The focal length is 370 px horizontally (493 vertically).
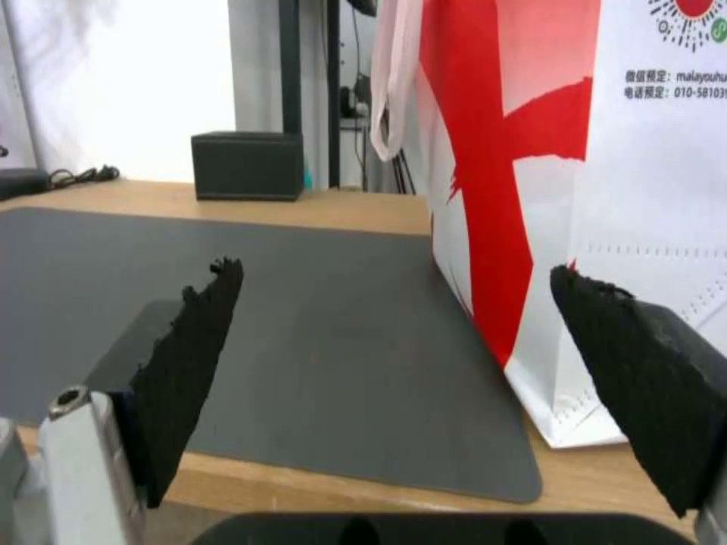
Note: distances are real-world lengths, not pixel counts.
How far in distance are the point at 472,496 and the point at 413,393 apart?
7.5 centimetres

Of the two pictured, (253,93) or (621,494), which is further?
(253,93)

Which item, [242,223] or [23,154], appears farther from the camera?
[23,154]

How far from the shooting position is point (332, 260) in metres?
0.470

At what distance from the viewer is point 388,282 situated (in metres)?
0.414

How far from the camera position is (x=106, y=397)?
75 millimetres

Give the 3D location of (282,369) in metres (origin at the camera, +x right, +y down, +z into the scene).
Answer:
(-0.062, 0.057, 0.284)

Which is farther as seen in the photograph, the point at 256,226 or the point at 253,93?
the point at 253,93

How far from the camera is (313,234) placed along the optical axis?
55.0cm

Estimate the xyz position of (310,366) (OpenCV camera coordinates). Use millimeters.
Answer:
(-41, 56, 288)

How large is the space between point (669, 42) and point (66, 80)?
1.147m

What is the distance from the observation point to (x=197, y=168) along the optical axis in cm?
72.4

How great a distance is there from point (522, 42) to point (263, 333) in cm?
25.6

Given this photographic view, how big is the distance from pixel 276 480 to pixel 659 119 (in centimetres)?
24.1

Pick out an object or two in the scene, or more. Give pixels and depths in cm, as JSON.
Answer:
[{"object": "black tissue box", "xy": [247, 164], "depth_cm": 72.2}]

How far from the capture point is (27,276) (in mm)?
431

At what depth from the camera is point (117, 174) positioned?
0.909 metres

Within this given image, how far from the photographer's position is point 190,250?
49.8 cm
